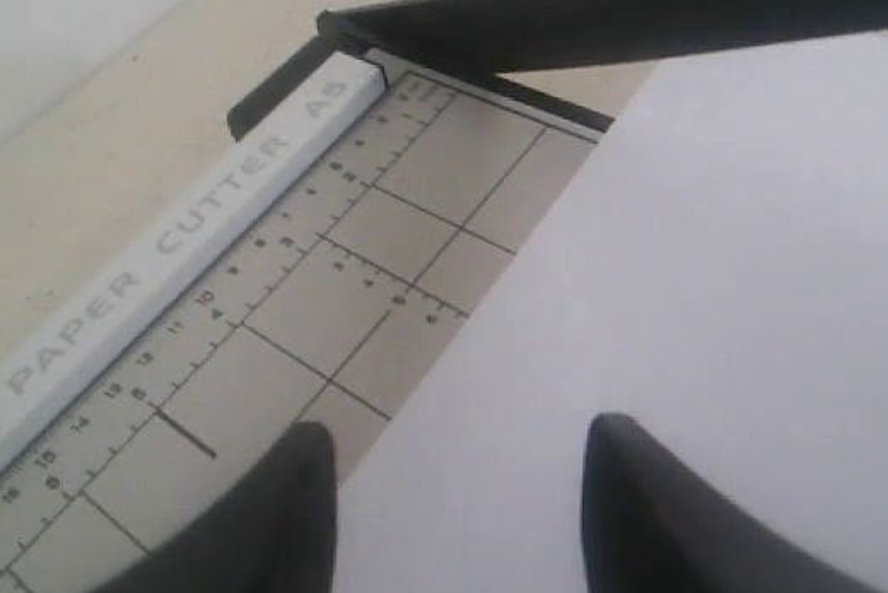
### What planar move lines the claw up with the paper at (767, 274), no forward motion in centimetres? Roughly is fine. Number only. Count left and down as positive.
(-7, -1)

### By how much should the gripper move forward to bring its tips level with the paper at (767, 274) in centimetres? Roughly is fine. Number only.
8

